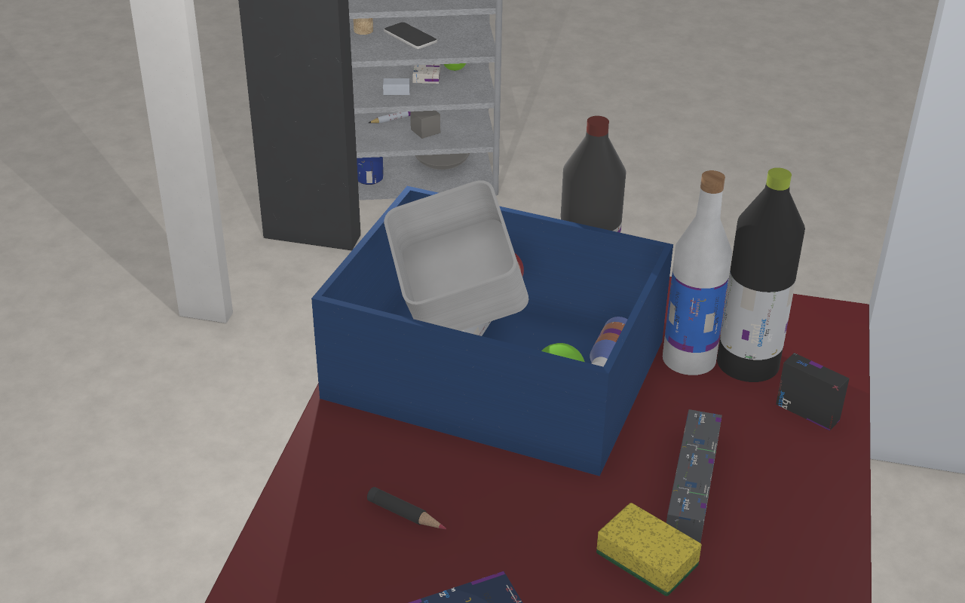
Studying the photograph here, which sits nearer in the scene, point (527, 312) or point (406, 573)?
point (406, 573)

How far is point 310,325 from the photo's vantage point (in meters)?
3.199

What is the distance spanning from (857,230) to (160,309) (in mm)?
1848

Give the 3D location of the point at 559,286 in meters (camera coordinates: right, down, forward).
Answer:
(0.112, -0.021, 1.910)

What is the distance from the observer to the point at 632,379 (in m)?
1.751

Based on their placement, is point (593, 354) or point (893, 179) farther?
point (893, 179)

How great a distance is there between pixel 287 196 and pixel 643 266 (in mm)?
1741

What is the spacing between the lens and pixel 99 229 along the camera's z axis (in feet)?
11.581

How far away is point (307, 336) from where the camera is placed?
3.166m

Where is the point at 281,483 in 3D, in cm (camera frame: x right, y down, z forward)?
(-25.4, 23.0, 166.7)

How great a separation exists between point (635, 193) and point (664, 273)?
193.9cm

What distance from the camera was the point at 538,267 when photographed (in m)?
1.906

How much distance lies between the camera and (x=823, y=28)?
4.600 m

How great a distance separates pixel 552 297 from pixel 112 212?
2024 millimetres

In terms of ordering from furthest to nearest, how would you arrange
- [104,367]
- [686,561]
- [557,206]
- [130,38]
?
1. [130,38]
2. [557,206]
3. [104,367]
4. [686,561]

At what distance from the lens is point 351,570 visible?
1.551 meters

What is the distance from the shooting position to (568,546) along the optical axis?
5.205 ft
